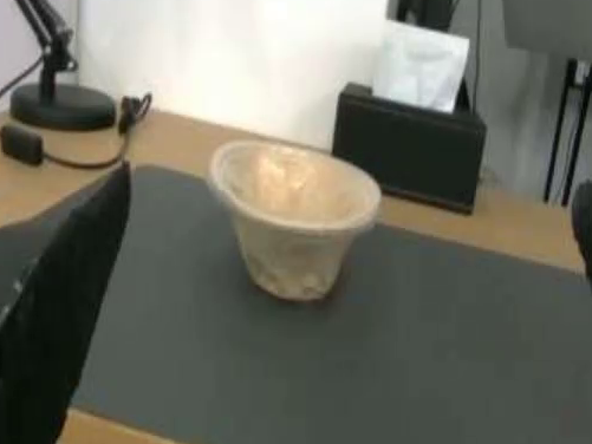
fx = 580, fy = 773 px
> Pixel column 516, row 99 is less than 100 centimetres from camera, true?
nope
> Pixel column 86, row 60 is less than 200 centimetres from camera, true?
yep
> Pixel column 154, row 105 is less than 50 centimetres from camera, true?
nope
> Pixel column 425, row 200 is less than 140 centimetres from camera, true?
yep
